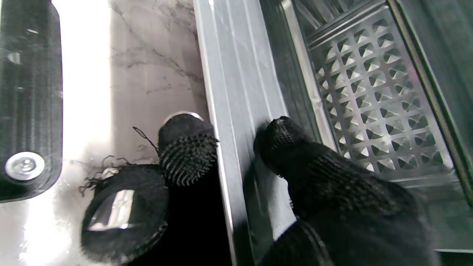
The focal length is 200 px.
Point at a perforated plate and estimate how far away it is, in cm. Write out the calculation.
Location: (381, 118)
Endpoints: (341, 21), (405, 180)
Size in pixels = √((405 - 341)² + (180 - 21)²) = 171 px
Real size ≈ 21.6 cm
Distance from the camera = focal length × real size / size in pixels = 200 × 21.6 / 171 = 25.3 cm
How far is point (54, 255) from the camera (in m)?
0.093
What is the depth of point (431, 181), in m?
0.214
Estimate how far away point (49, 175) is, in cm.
8.2
